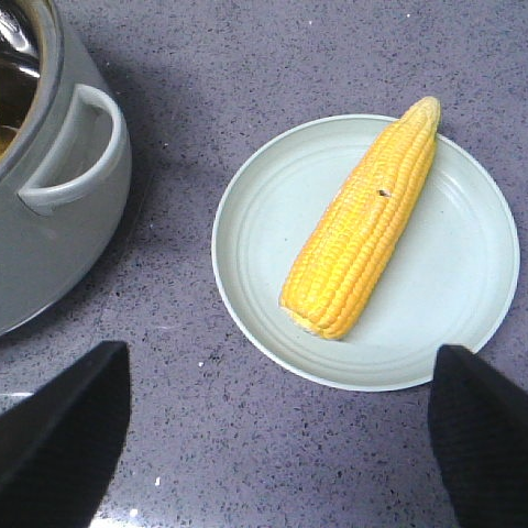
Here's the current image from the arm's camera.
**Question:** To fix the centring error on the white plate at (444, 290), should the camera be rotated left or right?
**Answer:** right

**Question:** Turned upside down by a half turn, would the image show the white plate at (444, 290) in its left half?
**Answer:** yes

